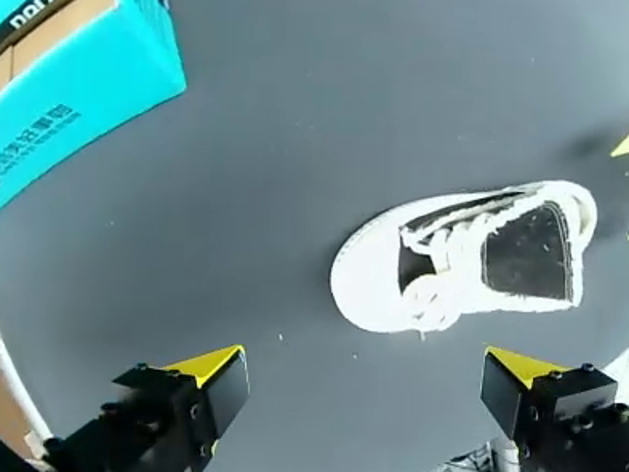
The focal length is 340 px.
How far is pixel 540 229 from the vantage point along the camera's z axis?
18.6 cm

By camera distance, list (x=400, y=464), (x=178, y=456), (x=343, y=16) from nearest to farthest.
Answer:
(x=178, y=456)
(x=343, y=16)
(x=400, y=464)

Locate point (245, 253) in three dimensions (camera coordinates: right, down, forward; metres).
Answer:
(-0.060, 0.015, 0.290)

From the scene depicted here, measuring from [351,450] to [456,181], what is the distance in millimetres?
296

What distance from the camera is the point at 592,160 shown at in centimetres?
29.5

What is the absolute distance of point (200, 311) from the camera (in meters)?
0.292

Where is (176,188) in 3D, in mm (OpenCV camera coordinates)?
(-125, -42, 286)

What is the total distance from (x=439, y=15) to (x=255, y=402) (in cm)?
43.6

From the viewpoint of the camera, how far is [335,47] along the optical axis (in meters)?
0.283

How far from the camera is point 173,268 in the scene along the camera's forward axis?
0.289m

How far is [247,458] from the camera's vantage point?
303mm

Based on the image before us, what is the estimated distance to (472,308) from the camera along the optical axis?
21.2 centimetres

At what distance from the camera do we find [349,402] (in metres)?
0.301

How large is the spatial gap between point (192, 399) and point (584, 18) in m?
0.576

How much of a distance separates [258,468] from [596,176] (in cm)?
51.7

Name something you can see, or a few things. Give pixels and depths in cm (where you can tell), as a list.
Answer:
- shoe [471,260]: 20.5 cm
- shoebox [36,66]

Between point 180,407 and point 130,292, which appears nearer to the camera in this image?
point 180,407

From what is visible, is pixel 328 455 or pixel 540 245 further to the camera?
pixel 328 455
